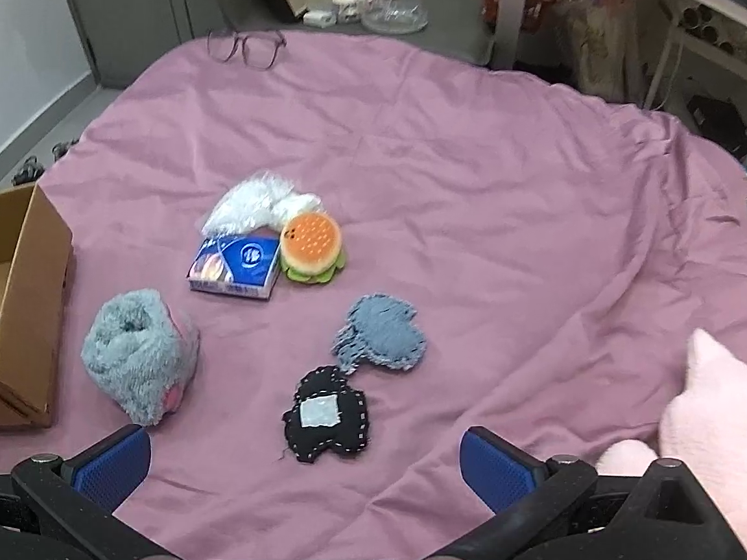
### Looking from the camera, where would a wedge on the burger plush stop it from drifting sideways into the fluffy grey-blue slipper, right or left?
left

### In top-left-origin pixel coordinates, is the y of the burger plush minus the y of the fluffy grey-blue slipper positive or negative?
negative

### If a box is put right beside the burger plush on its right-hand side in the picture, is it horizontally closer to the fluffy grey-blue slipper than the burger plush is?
no

